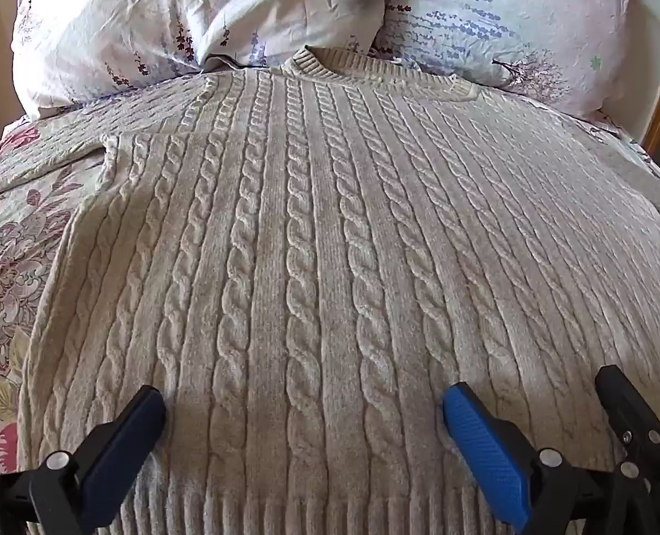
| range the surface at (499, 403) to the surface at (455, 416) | 1.0 in |
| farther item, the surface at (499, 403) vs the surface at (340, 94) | the surface at (340, 94) |
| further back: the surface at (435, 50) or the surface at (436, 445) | the surface at (435, 50) |
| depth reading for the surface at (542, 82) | 14.0 in |
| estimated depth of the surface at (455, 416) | 3.7 in |
